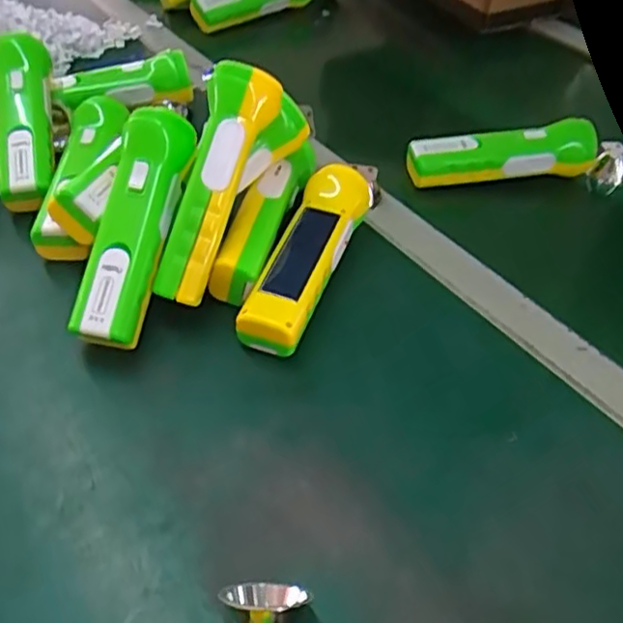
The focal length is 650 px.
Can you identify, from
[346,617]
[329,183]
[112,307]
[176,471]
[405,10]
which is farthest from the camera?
[405,10]

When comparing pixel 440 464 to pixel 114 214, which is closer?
pixel 440 464

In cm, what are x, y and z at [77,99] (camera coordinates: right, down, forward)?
(-21.1, -19.2, 59.1)

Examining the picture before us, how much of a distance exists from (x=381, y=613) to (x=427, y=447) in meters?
0.100

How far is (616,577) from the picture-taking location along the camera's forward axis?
0.344m

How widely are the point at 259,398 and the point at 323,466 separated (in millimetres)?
63

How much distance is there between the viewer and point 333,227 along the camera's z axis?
1.554 feet

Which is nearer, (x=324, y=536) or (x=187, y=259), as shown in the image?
(x=324, y=536)

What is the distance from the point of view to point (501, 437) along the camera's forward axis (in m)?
0.402

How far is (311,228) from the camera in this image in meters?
0.479

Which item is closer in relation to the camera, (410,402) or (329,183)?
(410,402)

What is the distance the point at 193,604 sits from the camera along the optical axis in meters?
0.329

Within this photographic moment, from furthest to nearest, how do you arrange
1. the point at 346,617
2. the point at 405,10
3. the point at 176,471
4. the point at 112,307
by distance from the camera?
the point at 405,10
the point at 112,307
the point at 176,471
the point at 346,617

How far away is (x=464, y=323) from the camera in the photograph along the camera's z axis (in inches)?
18.60

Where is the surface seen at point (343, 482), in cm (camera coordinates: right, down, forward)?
(1.8, 9.9, 37.7)

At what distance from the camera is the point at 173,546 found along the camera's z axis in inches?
13.85

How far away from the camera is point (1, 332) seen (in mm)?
450

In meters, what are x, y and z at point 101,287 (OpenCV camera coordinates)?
(-0.134, -0.015, 0.418)

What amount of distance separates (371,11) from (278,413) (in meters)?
0.800

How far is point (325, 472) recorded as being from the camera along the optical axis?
382 mm

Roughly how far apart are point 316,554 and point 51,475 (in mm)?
157

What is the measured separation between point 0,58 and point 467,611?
0.559m

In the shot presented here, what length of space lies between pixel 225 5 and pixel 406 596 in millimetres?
701
